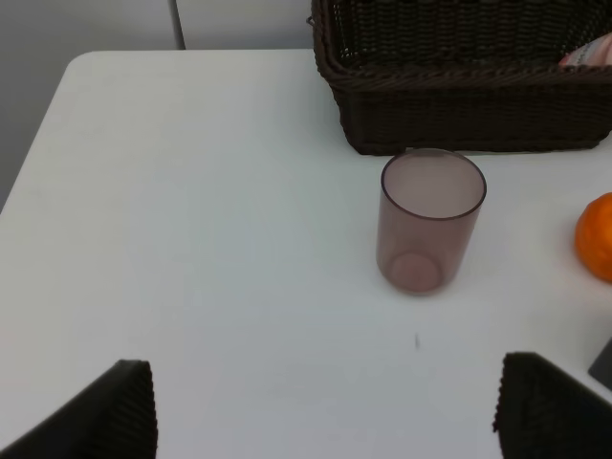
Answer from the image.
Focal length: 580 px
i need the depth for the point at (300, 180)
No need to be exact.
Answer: 518 millimeters
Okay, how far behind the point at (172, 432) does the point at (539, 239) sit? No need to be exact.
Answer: 103 millimeters
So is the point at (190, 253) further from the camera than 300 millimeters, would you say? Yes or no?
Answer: yes
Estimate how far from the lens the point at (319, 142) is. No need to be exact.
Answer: 550 millimeters
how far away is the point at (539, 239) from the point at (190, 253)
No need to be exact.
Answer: 282 millimeters
